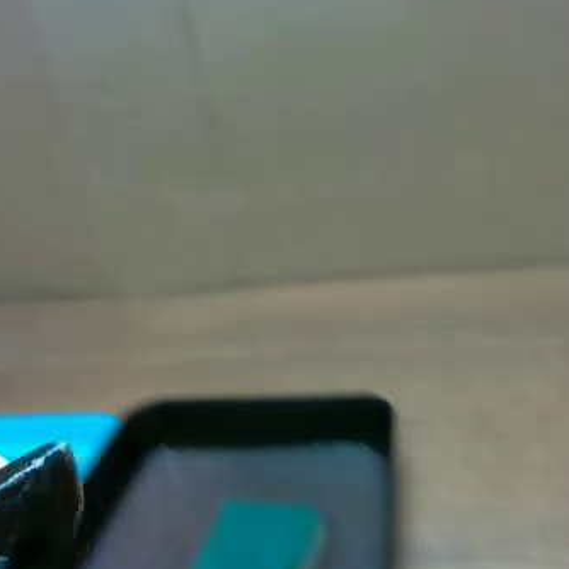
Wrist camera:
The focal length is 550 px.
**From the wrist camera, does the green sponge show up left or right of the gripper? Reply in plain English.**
The answer is left.

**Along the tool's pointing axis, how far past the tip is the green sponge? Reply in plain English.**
Around 4.9 in to go.

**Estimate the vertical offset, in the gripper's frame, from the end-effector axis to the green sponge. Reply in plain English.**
6.7 in down relative to the gripper axis.

